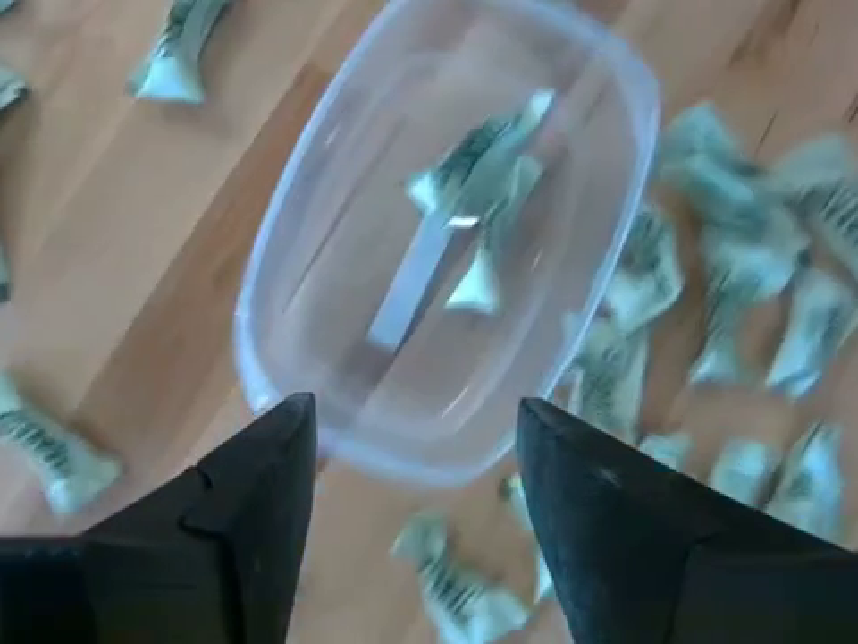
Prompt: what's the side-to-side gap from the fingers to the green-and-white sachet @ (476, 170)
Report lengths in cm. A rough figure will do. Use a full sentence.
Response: With respect to the gripper tips, the lateral displacement of the green-and-white sachet @ (476, 170) is 3 centimetres right.

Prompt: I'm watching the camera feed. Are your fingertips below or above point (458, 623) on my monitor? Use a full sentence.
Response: The fingertips appear above point (458, 623) in the photo.

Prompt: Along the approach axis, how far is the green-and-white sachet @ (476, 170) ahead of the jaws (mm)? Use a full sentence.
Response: Along where the gripper points, the separation between its tips and the green-and-white sachet @ (476, 170) is 127 millimetres.

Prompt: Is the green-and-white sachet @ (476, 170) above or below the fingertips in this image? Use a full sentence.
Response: In the image, the green-and-white sachet @ (476, 170) is above the fingertips.

